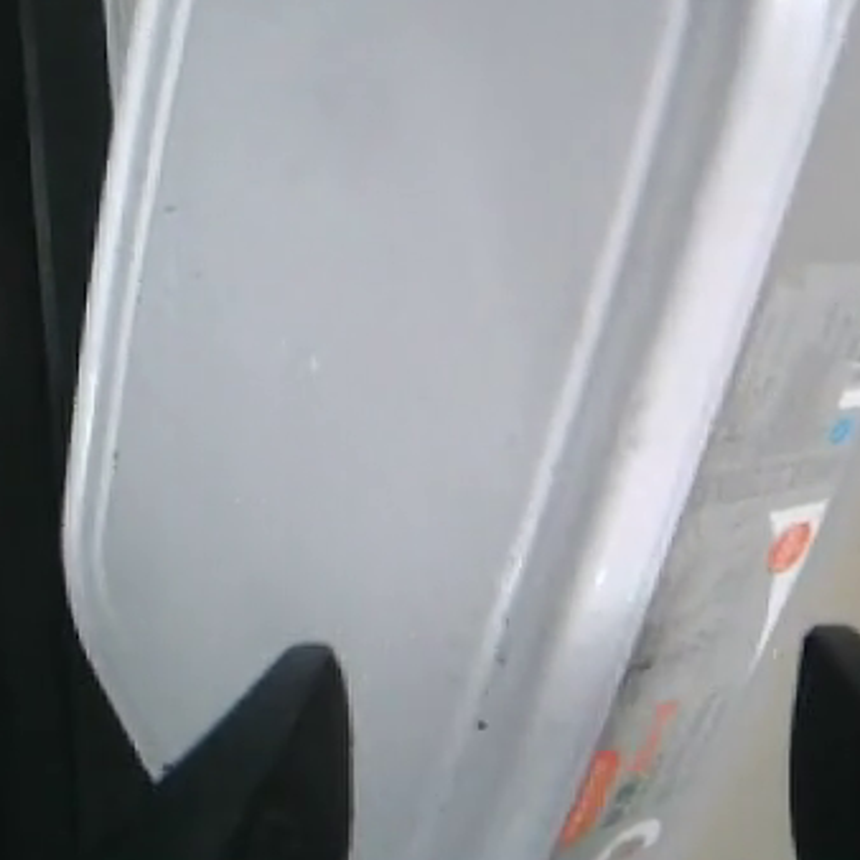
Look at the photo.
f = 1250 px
Is the container at (443, 388) still farther away than 3 cm along the line the tool tip is pointing? Write 1 for yes and 0 for no.
1
Per the end effector's camera, does it need to go up or down to point at the container at (443, 388)?
Up
Should the end effector go left or right so it's aligned with the container at (443, 388)?
Left
